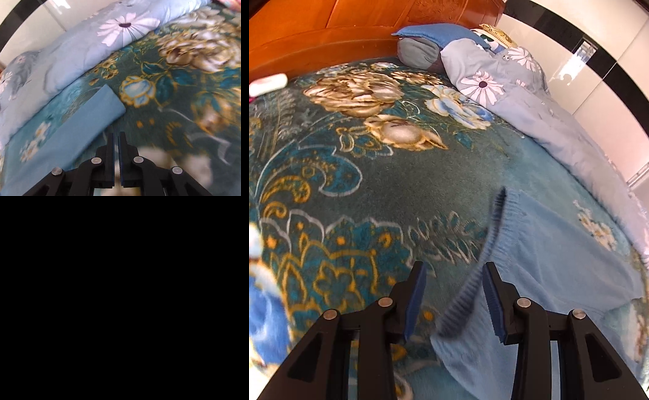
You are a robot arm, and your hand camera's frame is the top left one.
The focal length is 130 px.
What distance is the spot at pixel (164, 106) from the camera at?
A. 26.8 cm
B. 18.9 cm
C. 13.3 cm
B.

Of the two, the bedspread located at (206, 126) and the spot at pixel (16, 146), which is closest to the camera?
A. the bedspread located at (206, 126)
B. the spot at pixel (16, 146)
A.

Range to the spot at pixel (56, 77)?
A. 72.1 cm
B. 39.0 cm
B.

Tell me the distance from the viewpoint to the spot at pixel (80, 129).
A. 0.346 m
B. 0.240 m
B.

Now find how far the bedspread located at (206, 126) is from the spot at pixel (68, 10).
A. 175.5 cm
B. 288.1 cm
A.

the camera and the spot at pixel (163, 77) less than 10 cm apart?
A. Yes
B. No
B.

